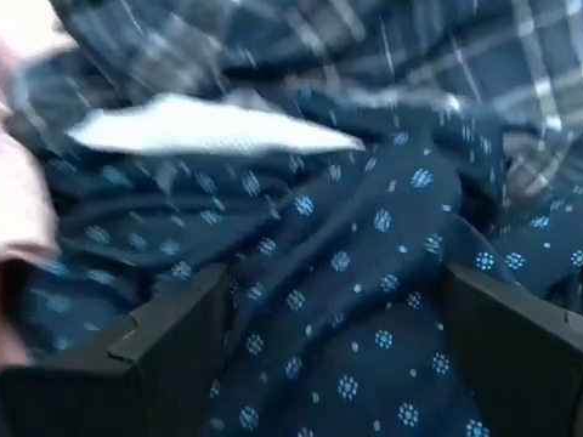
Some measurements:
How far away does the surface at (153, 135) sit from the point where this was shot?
13.4 cm.
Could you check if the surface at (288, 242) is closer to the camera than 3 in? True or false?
False.
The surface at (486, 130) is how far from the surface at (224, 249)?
9.4 cm.
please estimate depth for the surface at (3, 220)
11.9 cm.
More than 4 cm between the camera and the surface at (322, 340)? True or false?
True.
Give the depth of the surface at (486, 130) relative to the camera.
13.0 cm.
